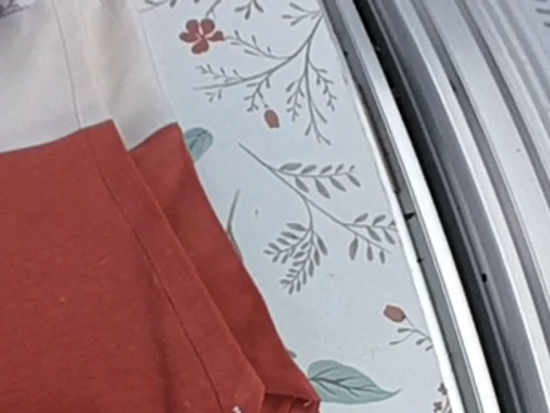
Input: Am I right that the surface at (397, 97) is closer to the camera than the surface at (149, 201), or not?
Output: No.
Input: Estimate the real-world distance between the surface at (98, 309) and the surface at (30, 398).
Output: 3.7 centimeters.
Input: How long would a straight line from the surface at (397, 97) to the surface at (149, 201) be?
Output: 12.7 centimeters.
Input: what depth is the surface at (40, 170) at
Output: 16.2 centimeters.
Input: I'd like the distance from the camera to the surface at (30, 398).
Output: 13.8 centimeters.
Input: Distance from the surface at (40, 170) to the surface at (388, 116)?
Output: 14.4 centimeters.
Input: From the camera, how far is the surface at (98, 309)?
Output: 15.1 centimeters.
